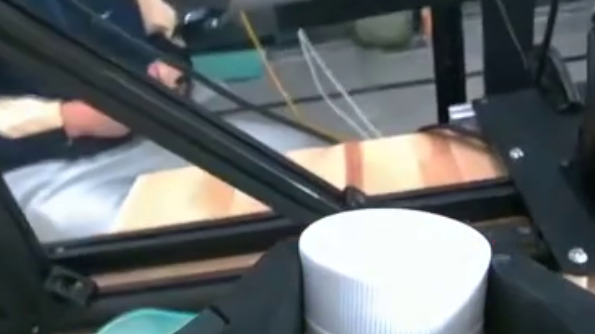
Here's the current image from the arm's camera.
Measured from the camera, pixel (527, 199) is 303 millimeters away.
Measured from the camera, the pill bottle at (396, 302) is 80 millimeters away.
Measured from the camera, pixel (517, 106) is 409 millimeters away.
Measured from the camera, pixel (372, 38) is 2939 millimeters away.
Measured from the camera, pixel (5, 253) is 304 millimeters away.
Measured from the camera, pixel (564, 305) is 71 millimeters away.
